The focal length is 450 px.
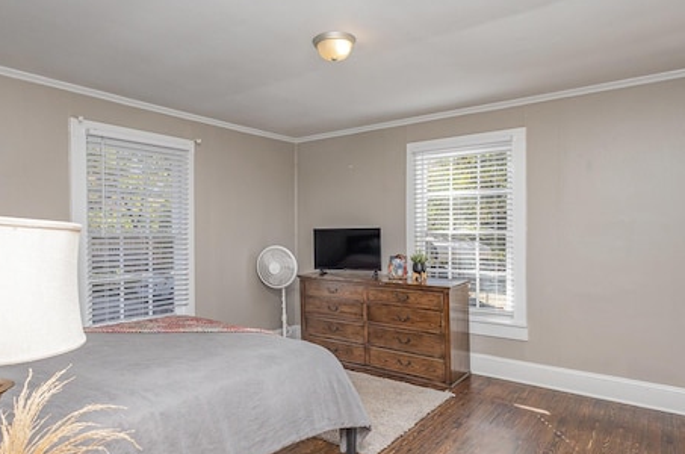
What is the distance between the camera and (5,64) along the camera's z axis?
2.91 m

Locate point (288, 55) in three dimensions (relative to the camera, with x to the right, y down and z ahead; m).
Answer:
(-0.35, -1.10, 2.88)

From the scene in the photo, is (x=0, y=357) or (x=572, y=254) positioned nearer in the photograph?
(x=0, y=357)

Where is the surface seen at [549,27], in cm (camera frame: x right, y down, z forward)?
(113, -110, 260)

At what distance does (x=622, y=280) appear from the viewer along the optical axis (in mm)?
3636

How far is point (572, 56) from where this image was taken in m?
3.05

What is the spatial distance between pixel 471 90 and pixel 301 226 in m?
2.57

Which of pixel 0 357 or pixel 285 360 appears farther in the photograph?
pixel 285 360

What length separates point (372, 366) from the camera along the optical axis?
4183 mm

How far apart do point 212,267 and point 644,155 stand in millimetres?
3798

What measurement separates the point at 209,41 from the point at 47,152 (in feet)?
5.39

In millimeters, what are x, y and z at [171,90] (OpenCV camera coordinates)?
(-1369, -1092, 3529)

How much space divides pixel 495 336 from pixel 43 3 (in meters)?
4.08

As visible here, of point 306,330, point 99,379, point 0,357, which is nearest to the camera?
point 0,357

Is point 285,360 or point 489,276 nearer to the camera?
point 285,360

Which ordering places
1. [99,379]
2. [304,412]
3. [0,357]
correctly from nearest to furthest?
[0,357]
[99,379]
[304,412]

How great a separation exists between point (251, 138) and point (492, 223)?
104 inches

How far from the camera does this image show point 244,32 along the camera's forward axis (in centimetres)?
252

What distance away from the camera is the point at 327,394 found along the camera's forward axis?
239cm

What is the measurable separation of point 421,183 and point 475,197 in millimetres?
558

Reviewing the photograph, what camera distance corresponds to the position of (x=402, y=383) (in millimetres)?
3914

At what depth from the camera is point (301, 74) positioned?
3.26m

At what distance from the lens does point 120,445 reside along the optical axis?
1.52 meters
